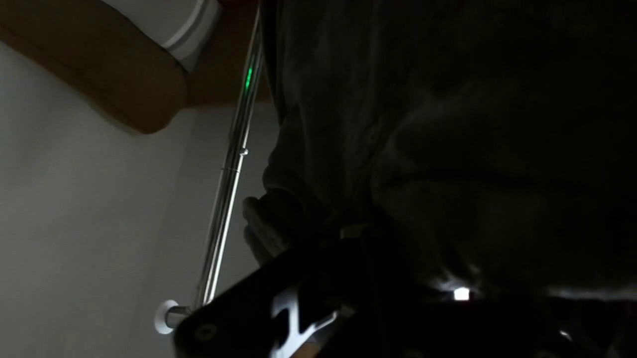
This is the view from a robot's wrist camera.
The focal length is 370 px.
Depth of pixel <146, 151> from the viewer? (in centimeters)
~182.0 cm
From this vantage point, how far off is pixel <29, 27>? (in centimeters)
~119.9 cm
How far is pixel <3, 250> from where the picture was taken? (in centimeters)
~130.2 cm
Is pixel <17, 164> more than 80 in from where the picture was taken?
no
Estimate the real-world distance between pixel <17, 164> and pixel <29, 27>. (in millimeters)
~484 mm
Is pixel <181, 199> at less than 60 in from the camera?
no
